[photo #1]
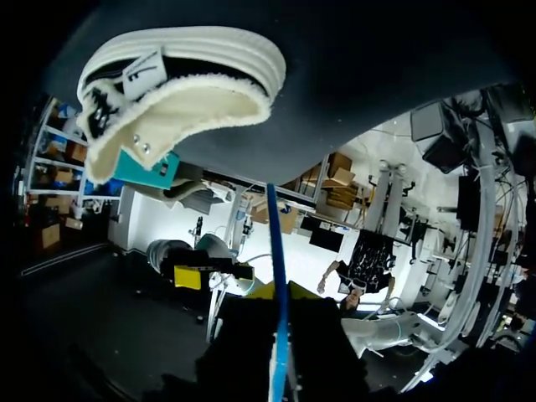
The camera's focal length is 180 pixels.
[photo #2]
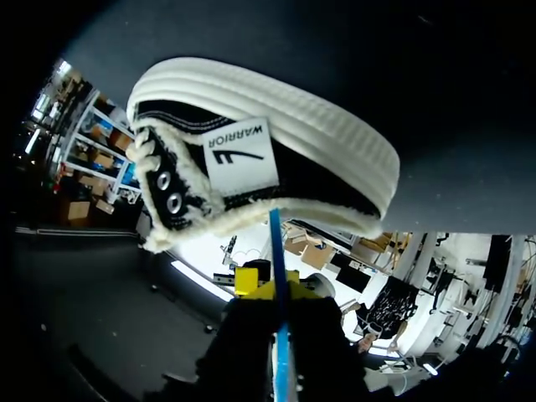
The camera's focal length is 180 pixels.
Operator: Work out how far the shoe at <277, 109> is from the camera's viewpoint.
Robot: Along the camera's viewing axis, the shoe at <277, 109> is 0.07 m out.
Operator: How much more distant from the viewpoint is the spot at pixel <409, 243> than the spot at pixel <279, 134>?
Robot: The extra depth of the spot at pixel <409, 243> over the spot at pixel <279, 134> is 1.31 m.
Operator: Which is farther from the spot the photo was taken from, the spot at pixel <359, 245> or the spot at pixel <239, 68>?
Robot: Out of the spot at pixel <359, 245> and the spot at pixel <239, 68>, the one further from the camera is the spot at pixel <359, 245>.
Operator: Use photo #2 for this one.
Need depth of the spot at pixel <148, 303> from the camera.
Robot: The range from the camera to the spot at pixel <148, 303> is 2.56 m.
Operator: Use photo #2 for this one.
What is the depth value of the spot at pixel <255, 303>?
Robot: The distance between the camera and the spot at pixel <255, 303> comes out to 0.07 m.
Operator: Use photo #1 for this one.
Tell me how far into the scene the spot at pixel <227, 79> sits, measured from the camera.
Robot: The spot at pixel <227, 79> is at a depth of 0.08 m.
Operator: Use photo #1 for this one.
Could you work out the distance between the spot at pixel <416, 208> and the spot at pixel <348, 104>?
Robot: The 3D distance between the spot at pixel <416, 208> and the spot at pixel <348, 104> comes to 3.31 m.
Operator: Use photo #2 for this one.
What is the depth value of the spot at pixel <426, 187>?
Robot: Relative to the camera, the spot at pixel <426, 187> sits at a depth of 0.09 m.
